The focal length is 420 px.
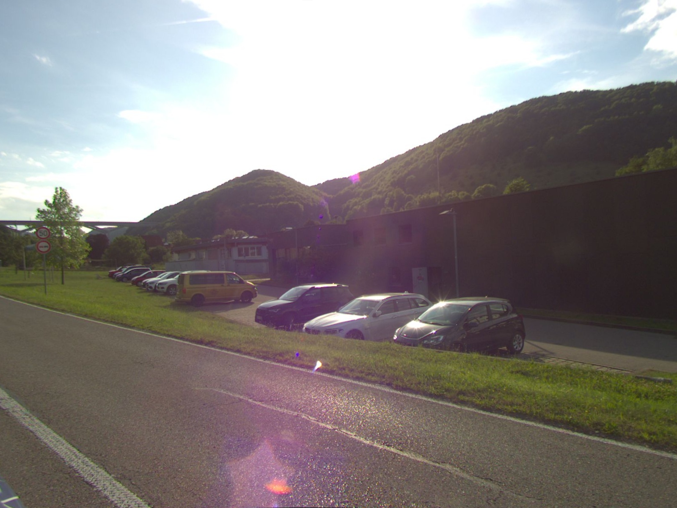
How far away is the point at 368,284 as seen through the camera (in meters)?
29.4

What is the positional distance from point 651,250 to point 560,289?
13.0ft

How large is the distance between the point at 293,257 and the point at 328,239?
622 centimetres

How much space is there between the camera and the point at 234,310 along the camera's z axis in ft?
75.3

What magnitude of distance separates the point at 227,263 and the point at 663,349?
56.5m

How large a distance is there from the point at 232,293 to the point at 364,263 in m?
10.9

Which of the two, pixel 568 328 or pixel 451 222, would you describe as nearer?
pixel 568 328

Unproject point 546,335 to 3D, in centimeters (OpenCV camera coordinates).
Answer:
(690, 264, 1461)

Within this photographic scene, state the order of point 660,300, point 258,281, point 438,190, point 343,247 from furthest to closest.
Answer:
point 258,281, point 438,190, point 343,247, point 660,300

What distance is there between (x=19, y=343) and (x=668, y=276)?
68.1ft

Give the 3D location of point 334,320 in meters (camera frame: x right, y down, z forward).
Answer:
(-0.14, 1.88, 12.41)

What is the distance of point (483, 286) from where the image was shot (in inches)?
929

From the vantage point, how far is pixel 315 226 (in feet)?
122

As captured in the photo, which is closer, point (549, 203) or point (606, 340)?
point (606, 340)

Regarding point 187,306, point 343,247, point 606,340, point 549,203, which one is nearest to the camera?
point 606,340

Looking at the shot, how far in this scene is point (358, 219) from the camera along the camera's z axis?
32.2 m

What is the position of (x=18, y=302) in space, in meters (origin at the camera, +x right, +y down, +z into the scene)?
(-12.07, 1.79, 15.16)

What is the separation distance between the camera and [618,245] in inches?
719

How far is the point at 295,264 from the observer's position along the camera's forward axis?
3828cm

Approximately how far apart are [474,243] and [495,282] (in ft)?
7.81

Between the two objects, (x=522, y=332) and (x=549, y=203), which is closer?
(x=522, y=332)

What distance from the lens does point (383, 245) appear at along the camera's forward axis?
3525 cm

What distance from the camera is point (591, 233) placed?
1909 cm
